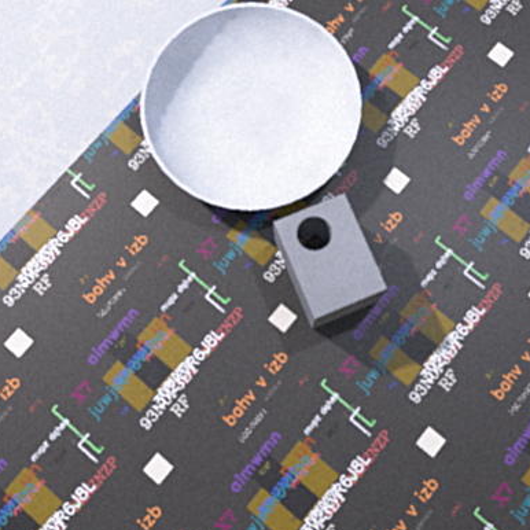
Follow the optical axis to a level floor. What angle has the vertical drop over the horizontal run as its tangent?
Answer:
80°
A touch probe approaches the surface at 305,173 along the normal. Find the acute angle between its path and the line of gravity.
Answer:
40°
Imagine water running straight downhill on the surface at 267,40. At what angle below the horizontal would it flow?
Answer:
36°
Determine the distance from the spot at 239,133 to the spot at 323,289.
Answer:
17.3 cm
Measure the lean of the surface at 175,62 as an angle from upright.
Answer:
43°
